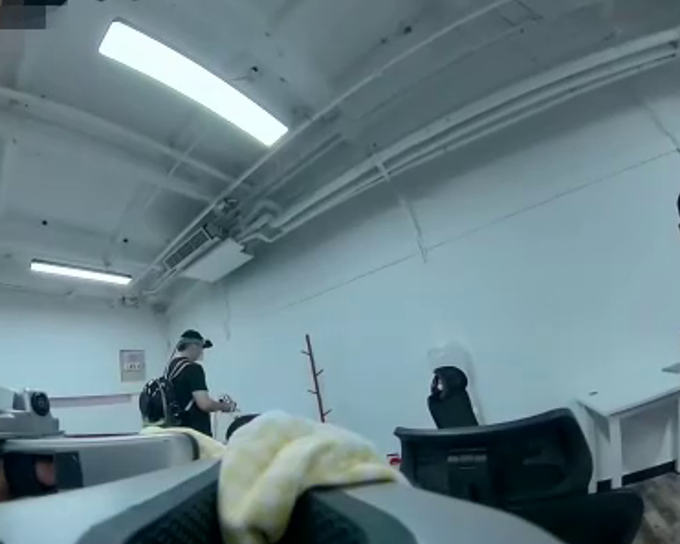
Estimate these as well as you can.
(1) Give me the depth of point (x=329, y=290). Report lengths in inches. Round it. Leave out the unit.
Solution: 108
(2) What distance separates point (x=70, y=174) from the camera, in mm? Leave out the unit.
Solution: 1789
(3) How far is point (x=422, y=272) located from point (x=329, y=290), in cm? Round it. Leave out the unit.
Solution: 90
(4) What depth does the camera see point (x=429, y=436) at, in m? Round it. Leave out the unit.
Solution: 0.41
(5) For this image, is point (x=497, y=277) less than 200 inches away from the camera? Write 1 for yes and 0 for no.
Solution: 1
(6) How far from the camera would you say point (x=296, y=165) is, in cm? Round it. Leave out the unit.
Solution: 249
